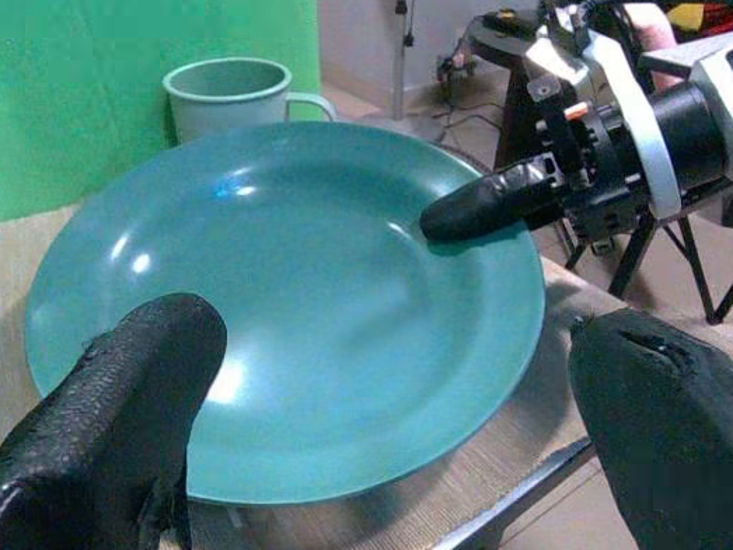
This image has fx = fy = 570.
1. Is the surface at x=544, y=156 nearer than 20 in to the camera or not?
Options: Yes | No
Yes
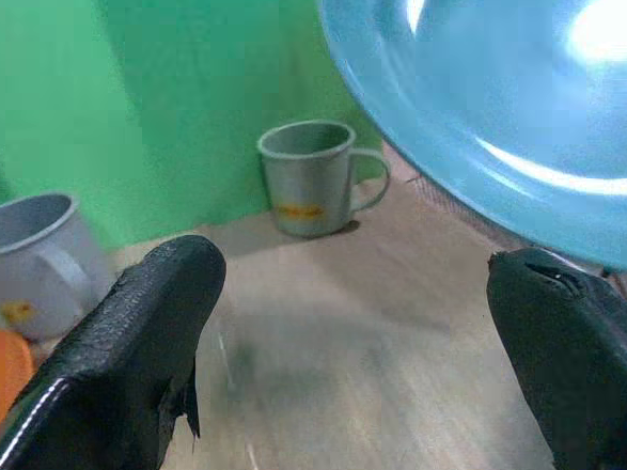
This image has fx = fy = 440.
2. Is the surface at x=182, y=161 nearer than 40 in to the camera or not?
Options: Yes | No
Yes
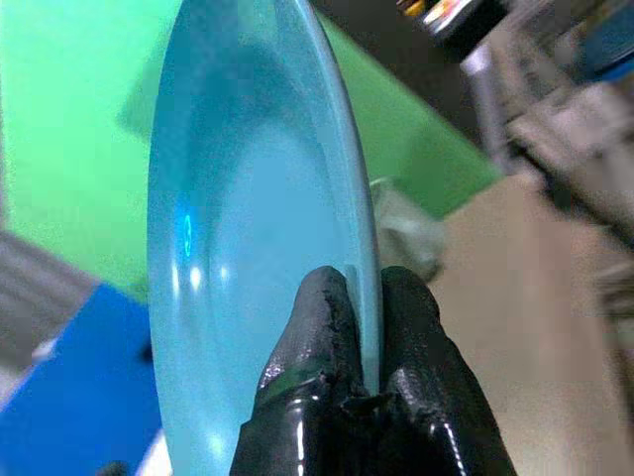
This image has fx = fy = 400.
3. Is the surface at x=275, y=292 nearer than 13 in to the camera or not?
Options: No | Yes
Yes
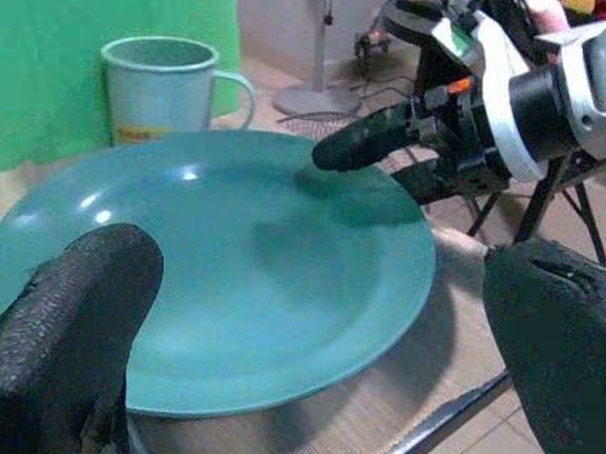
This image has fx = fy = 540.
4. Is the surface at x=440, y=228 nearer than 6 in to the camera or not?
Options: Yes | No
No
